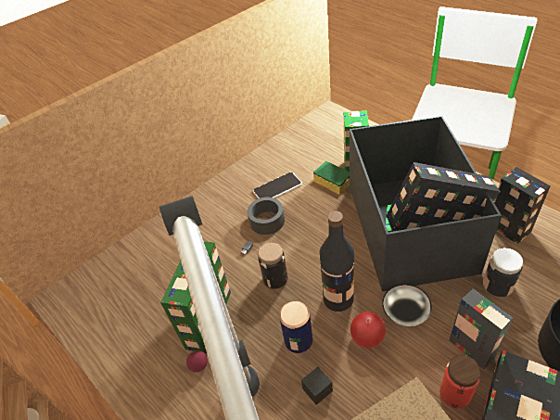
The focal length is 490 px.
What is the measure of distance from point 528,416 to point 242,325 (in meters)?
0.643

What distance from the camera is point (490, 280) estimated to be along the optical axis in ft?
3.685

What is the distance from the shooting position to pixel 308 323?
1.038 m

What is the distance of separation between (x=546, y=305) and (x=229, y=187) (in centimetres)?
93.5

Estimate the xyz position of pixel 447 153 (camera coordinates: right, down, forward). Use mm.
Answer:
(456, -154, 1293)

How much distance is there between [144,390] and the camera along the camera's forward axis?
1.092 metres

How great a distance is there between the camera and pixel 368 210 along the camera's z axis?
120.5 cm

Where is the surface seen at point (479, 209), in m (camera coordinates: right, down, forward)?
(0.469, -0.002, 1.108)

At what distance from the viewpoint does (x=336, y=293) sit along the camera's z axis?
1.113 meters

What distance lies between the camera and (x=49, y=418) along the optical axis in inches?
69.49

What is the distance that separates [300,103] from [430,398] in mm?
1080

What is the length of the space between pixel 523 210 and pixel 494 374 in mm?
416

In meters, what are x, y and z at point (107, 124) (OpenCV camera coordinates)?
(-0.414, -0.205, 1.210)

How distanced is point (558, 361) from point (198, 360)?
769mm

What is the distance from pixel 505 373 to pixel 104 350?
89.9 centimetres

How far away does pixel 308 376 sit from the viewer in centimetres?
101.8

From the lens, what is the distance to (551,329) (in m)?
0.972

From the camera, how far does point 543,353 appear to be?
102.0 centimetres
